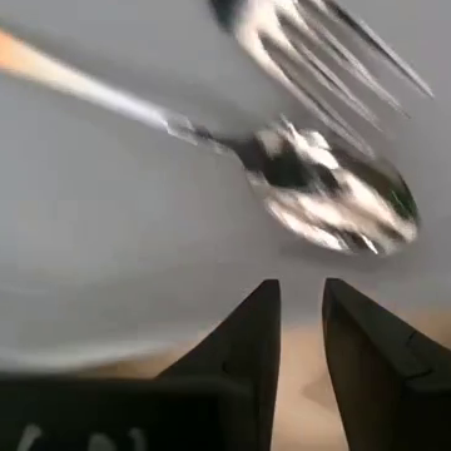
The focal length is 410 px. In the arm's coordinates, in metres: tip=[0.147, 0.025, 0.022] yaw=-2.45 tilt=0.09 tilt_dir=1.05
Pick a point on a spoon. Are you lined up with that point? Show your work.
Spoon: at (340, 202)
Going straight down, the gripper lands at: (302, 244)
Error right in the picture ≈ 0.011 m
Error up in the picture ≈ 0.018 m
Picture right, in the arm's axes = (cos(yaw), sin(yaw)) = (cos(-2.45), sin(-2.45)) = (-0.770, -0.638)
Picture up, in the arm's axes = (-sin(yaw), cos(yaw)) = (0.638, -0.770)
Move = error right · picture right + error up · picture up = 0.011 · (-0.770, -0.638) + 0.018 · (0.638, -0.770) = (0.003, -0.021) m
Target = tip + move = (0.147, 0.025) + (0.003, -0.021) = (0.150, 0.004) m
Distance to move = √(0.003² + (-0.021)²) = 0.021 m
Lined up (within 0.02 m)? 0.021 ≥ 0.02, so no
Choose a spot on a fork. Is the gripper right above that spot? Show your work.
Fork: at (315, 44)
Going straight down, the gripper lands at: (302, 244)
Error right in the picture ≈ 0.000 m
Error up in the picture ≈ 0.063 m
Picture right, in the arm's axes = (cos(yaw), sin(yaw)) = (cos(-2.45), sin(-2.45)) = (-0.770, -0.638)
Picture up, in the arm's axes = (-sin(yaw), cos(yaw)) = (0.638, -0.770)
Move = error right · picture right + error up · picture up = 0.000 · (-0.770, -0.638) + 0.063 · (0.638, -0.770) = (0.040, -0.049) m
Target = tip + move = (0.147, 0.025) + (0.040, -0.049) = (0.187, -0.024) m
Distance to move = √(0.040² + (-0.049)²) = 0.063 m
Lined up (within 0.02 m)? 0.063 ≥ 0.02, so no
